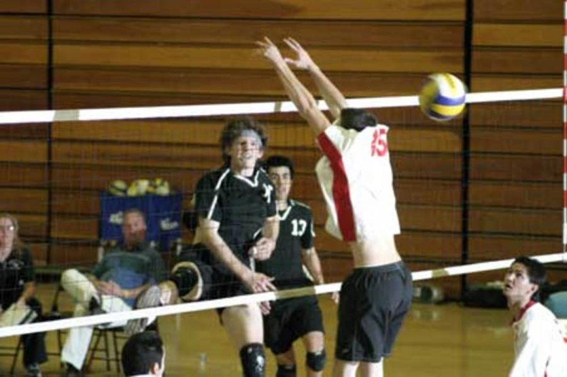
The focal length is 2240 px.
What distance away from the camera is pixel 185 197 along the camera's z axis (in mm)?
21214

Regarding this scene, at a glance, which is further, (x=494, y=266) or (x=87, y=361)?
(x=87, y=361)

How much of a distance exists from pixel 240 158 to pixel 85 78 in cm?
979

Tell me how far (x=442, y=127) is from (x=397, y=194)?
92 cm

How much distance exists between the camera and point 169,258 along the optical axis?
67.2ft

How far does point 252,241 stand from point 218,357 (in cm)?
425

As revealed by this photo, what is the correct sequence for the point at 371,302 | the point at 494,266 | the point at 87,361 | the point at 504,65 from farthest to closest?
the point at 504,65
the point at 87,361
the point at 494,266
the point at 371,302

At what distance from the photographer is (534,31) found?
20.8 m

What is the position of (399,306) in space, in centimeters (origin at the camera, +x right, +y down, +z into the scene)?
(62, 63, 1204)

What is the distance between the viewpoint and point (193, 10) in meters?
22.0

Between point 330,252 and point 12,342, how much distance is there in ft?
13.9

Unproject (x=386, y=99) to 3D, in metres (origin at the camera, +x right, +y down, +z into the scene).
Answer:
(0.61, -0.53, 13.35)

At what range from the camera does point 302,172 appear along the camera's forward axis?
21471mm

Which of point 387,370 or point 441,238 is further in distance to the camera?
point 441,238

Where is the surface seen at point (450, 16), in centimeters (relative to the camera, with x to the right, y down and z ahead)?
(157, -162, 2104)

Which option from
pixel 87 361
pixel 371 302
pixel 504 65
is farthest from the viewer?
pixel 504 65

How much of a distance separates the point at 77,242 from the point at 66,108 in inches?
61.4

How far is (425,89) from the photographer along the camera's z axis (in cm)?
1284

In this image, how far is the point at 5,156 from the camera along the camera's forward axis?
2279cm

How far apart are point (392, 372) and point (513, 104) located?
4860mm

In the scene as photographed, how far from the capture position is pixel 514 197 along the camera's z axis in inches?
827

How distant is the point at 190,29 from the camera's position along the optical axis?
2210 centimetres

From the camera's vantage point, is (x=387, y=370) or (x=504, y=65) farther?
(x=504, y=65)
